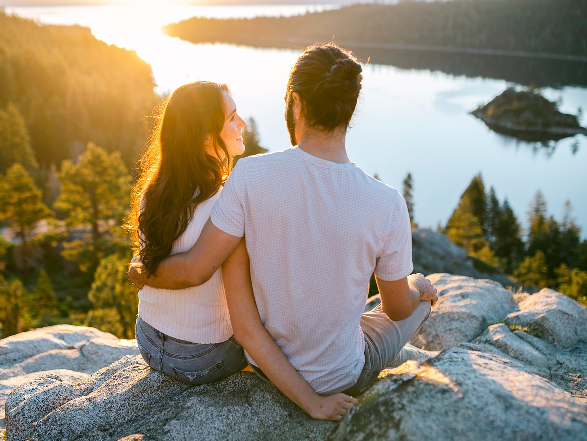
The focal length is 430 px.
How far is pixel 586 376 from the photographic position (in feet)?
12.5

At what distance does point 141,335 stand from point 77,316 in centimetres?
2088

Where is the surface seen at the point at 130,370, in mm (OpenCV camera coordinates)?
(-1302, 1190, 3384)

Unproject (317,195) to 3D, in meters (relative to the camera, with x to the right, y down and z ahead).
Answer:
(0.12, -0.13, 2.21)

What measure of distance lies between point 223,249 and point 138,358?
2113 millimetres

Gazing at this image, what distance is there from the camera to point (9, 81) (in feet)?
199

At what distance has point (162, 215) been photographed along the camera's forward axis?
2598 millimetres

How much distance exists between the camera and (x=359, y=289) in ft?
8.07

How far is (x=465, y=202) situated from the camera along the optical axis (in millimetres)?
47951

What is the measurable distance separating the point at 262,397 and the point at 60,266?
32305 mm

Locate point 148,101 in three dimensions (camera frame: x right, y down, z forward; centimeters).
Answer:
(-2249, -1838, 6525)

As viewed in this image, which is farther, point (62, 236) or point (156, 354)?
point (62, 236)

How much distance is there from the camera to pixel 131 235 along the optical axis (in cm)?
299

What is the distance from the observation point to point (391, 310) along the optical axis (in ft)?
8.83

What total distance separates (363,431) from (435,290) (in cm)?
125

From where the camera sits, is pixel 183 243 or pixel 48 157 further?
pixel 48 157

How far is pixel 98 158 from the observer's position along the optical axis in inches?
992

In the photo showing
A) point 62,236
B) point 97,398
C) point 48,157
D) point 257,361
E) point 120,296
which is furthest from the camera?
point 48,157

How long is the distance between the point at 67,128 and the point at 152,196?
61827 millimetres

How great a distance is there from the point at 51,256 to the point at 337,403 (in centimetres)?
3352

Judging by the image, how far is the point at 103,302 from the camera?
14830 mm

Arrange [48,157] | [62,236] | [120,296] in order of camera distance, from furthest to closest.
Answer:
[48,157] > [62,236] > [120,296]

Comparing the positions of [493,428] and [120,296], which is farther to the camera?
[120,296]
